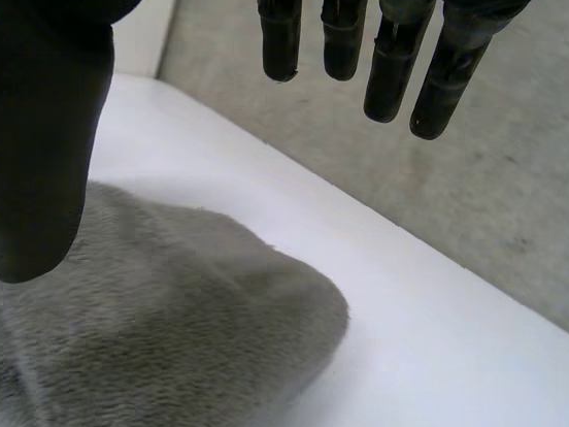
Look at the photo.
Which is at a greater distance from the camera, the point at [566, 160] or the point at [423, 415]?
point at [566, 160]
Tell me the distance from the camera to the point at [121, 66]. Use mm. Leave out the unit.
823
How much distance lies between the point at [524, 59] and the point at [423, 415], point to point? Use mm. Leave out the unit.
483
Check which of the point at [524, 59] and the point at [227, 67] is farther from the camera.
point at [227, 67]
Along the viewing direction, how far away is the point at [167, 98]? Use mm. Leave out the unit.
784
